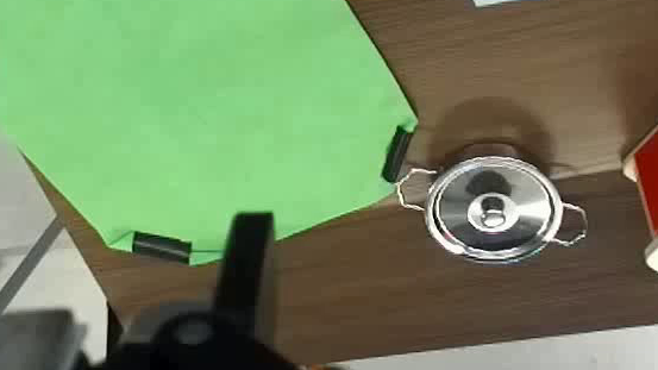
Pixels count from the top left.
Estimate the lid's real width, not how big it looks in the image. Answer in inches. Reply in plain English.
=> A grasp on the lid requires a jaw opening of about 4.0 in.
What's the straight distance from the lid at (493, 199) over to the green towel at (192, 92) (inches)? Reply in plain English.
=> Going straight from the lid at (493, 199) to the green towel at (192, 92) covers 9.5 in.
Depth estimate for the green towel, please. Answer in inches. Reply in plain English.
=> The distance from the camera to the green towel is 25.7 in.
